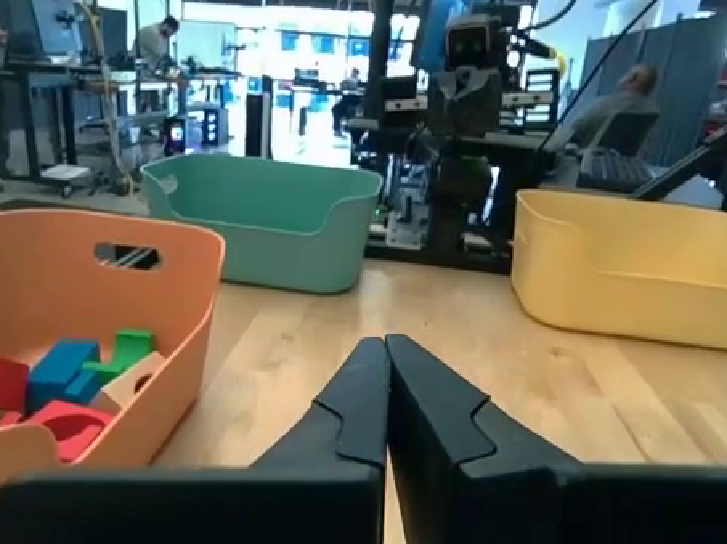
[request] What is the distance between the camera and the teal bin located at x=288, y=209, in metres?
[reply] 0.725 metres
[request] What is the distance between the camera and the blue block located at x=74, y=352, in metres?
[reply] 0.384 metres
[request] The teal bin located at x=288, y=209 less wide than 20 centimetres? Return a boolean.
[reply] false
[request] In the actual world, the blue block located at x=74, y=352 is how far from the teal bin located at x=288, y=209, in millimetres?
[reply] 394 millimetres
